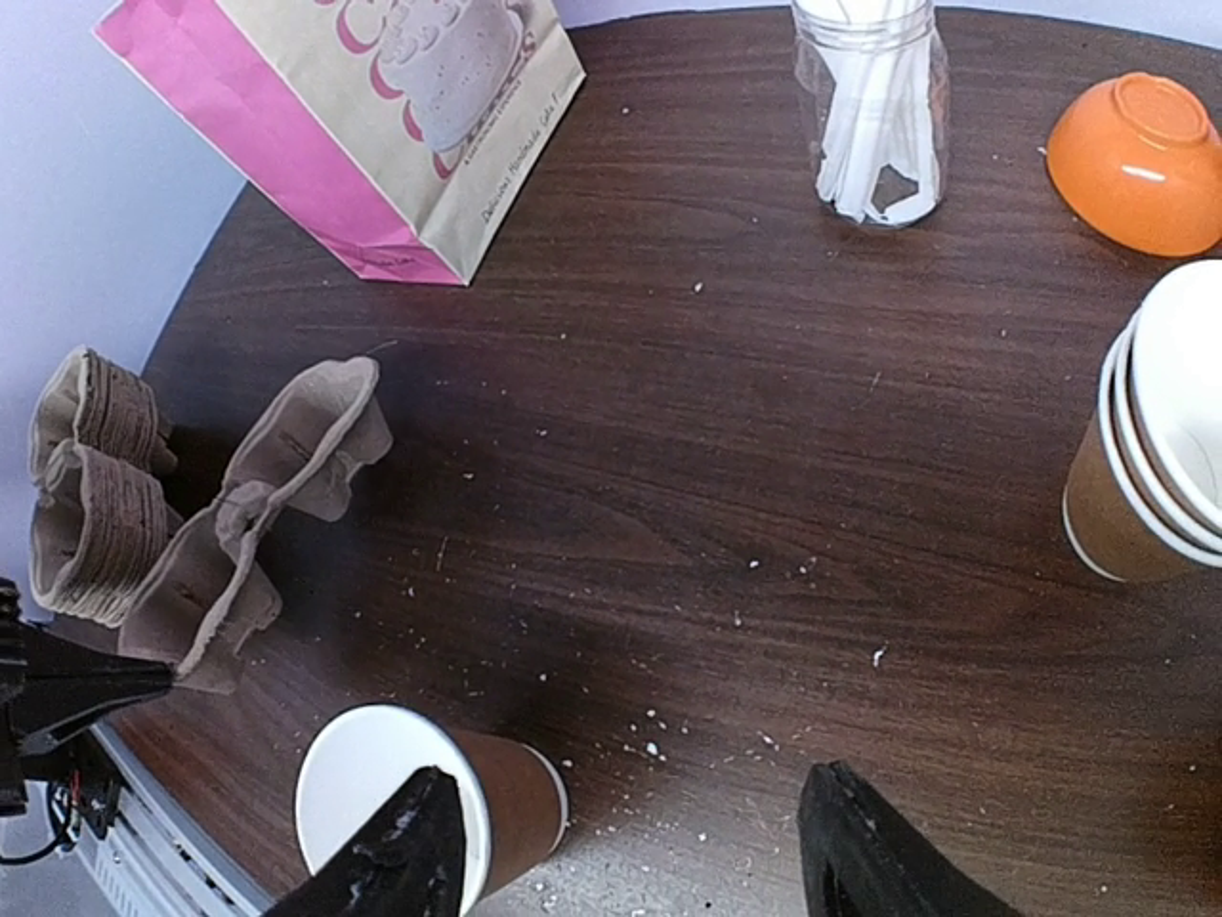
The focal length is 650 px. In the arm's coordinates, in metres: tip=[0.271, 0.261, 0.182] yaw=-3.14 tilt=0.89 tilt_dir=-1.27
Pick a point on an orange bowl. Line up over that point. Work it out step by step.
Orange bowl: at (1135, 148)
Spot straight below the gripper: (776, 753)
Offset right in the image ≈ 0.228 m
Offset up in the image ≈ 0.240 m
Image right, in the arm's axes = (cos(yaw), sin(yaw)) = (cos(-3.14), sin(-3.14)) = (-1.000, -0.002)
Image up, in the arm's axes = (-sin(yaw), cos(yaw)) = (0.002, -1.000)
Move = offset right × image right + offset up × image up = 0.228 × (-1.000, -0.002) + 0.240 × (0.002, -1.000) = (-0.228, -0.240) m
Goal = tip + move = (0.271, 0.261) + (-0.228, -0.240) = (0.043, 0.021) m
Length of the move = √((-0.228)² + (-0.240)²) = 0.331 m
Lined up before moving (within 0.02 m)? 0.331 ≥ 0.02, so no
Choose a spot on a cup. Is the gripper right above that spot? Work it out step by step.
Cup: at (367, 753)
Spot straight below the gripper: (776, 753)
Offset right in the image ≈ -0.128 m
Offset up in the image ≈ 0.001 m
Image right, in the arm's axes = (cos(yaw), sin(yaw)) = (cos(-3.14), sin(-3.14)) = (-1.000, -0.002)
Image up, in the arm's axes = (-sin(yaw), cos(yaw)) = (0.002, -1.000)
Move = offset right × image right + offset up × image up = -0.128 × (-1.000, -0.002) + 0.001 × (0.002, -1.000) = (0.128, -0.001) m
Goal = tip + move = (0.271, 0.261) + (0.128, -0.001) = (0.399, 0.260) m
Length of the move = √(0.128² + (-0.001)²) = 0.128 m
Lined up (within 0.02 m)? 0.128 ≥ 0.02, so no
